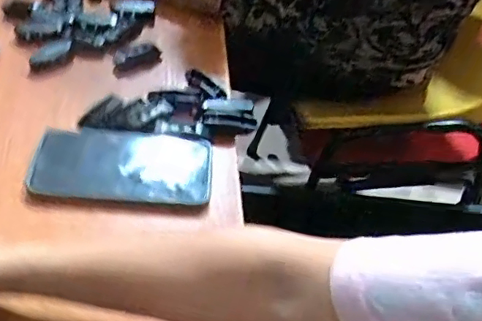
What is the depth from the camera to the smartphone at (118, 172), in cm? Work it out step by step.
Edges: (31, 160), (212, 173)
Real span across the line of sight: about 16.7 cm
Span in pixels = sqrt((212 - 31)^2 + (173 - 160)^2) = 181 px
Focal length: about 540 px
Depth = focal length * real span / span in pixels = 540 * 16.7 / 181 = 49.8 cm
